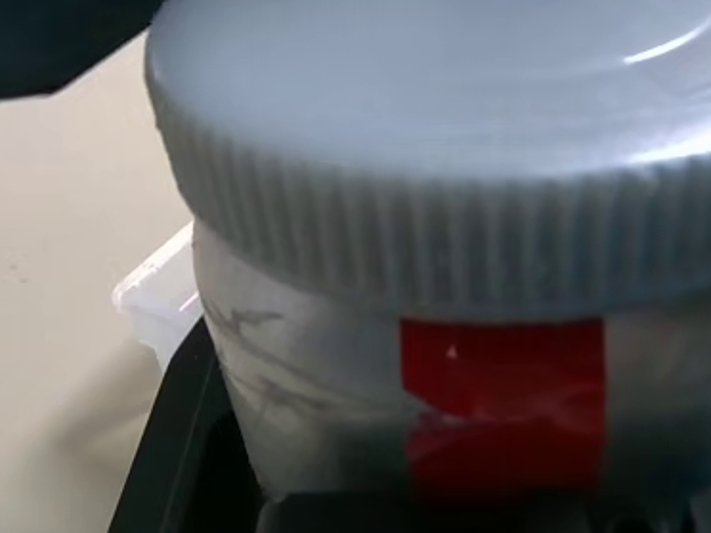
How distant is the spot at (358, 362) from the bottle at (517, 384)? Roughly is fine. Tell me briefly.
Somewhere around 13 mm.

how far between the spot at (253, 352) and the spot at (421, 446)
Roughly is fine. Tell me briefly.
The distance is about 17 mm.

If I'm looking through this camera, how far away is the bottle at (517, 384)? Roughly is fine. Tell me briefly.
Maybe 61 mm.

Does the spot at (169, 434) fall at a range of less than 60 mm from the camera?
Nope

